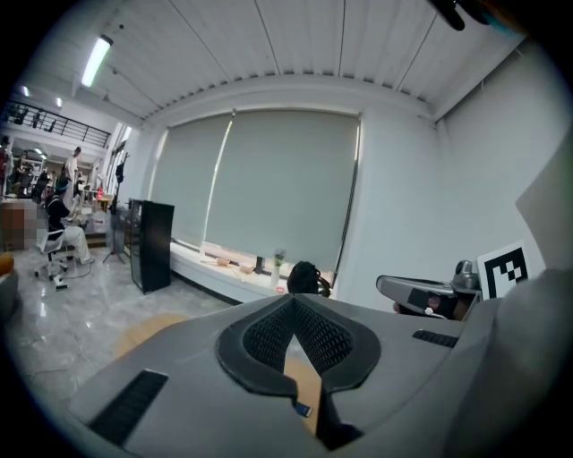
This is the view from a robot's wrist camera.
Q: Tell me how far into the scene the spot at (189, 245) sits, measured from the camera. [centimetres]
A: Depth: 179.7 centimetres.
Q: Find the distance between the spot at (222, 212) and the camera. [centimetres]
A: Its depth is about 159.6 centimetres.
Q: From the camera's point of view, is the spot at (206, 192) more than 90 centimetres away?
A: yep
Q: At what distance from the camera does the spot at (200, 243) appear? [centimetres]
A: Approximately 168.1 centimetres.
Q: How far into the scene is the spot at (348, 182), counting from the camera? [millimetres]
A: 1352 millimetres, roughly.
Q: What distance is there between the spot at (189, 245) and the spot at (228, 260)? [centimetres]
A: roughly 78.0 centimetres
